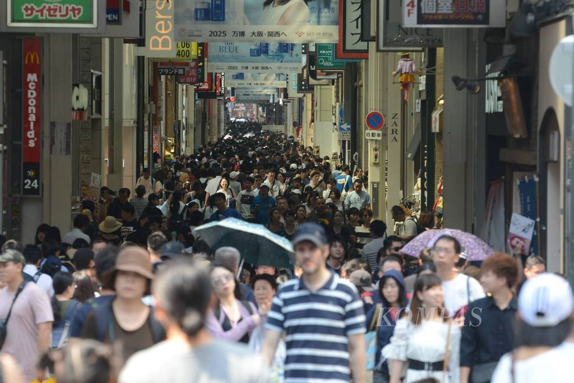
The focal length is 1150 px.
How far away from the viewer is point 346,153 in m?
42.9

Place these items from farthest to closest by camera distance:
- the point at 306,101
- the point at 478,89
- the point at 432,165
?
the point at 306,101, the point at 432,165, the point at 478,89

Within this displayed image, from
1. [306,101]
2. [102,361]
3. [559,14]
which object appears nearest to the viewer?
[102,361]

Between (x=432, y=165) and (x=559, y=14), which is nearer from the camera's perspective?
(x=559, y=14)

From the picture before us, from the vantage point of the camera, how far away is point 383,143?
29.1 meters

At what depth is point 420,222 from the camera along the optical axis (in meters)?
15.7

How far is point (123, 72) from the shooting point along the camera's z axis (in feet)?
99.0

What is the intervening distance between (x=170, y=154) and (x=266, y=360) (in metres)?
41.5

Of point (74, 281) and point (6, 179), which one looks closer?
point (74, 281)

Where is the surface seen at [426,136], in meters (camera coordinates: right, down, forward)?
(2.69, -1.06, 22.19)

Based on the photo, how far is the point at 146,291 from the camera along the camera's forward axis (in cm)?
602

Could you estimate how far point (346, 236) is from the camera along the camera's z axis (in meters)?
15.2

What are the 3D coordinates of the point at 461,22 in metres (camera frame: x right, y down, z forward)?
(1.98, -1.92, 13.09)

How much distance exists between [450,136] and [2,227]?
6549 mm

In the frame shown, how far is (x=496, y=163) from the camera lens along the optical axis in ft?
51.8

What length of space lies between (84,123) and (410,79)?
821cm

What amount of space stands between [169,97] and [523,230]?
3918 cm

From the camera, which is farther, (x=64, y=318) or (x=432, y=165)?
(x=432, y=165)

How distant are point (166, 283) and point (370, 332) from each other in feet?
14.2

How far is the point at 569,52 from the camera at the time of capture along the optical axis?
22.2ft

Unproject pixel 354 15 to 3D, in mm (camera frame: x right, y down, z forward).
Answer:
(1288, -3347, 21906)

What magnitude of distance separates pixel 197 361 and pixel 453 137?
41.3ft

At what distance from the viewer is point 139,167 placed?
3425 centimetres
